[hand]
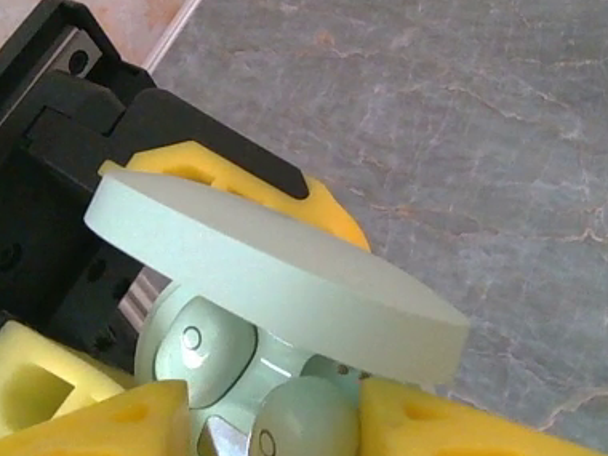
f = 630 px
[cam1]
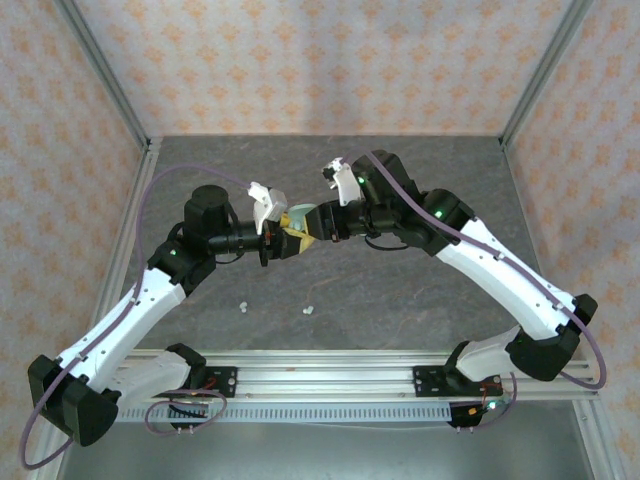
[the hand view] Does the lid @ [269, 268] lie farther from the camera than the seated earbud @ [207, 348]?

No

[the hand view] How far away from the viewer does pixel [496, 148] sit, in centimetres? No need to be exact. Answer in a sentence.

It's 44 centimeters away.

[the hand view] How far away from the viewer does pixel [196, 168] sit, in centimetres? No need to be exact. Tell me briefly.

Looks like 12 centimeters.

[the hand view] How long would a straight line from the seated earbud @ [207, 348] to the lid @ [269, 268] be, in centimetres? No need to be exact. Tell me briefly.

Close to 4 centimeters.

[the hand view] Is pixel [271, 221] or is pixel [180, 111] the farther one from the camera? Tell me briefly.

Pixel [180, 111].

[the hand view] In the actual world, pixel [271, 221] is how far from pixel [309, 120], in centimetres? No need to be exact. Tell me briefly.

roughly 44 centimeters

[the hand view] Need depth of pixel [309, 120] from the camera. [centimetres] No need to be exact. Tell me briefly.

Around 53 centimeters.

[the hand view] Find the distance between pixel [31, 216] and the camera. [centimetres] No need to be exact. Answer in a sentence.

It's about 13 centimeters away.

